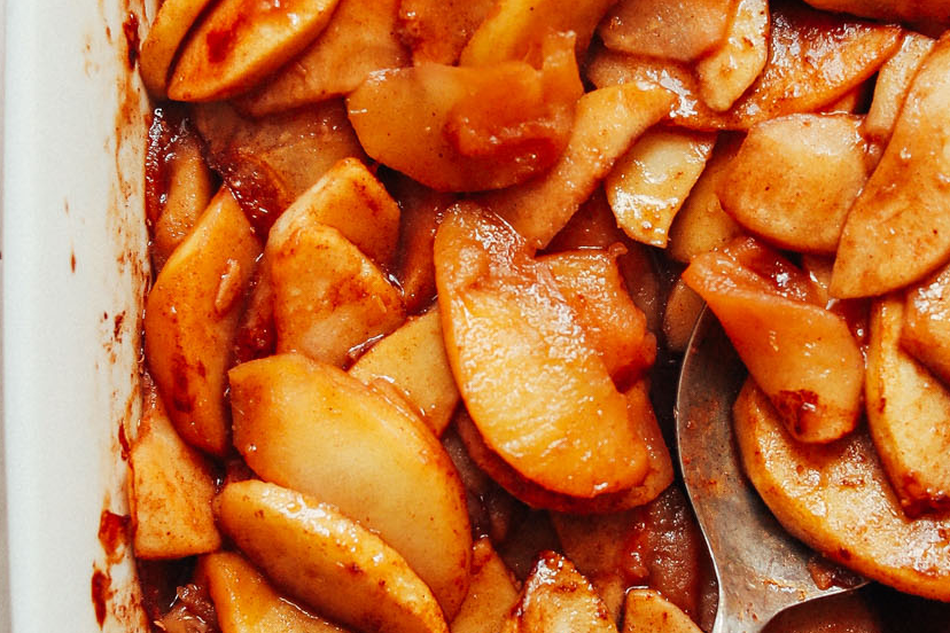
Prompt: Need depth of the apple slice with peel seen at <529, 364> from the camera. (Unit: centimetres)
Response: Close to 44.6 centimetres.

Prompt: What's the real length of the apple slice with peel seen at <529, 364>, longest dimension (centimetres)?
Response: That's around 6.3 centimetres.

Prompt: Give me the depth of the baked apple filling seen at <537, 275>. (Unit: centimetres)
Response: About 45.4 centimetres.

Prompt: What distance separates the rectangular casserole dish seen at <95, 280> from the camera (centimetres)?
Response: Roughly 44.1 centimetres from the viewpoint.

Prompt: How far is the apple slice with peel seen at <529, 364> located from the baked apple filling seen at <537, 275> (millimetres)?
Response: It comes to 19 millimetres.

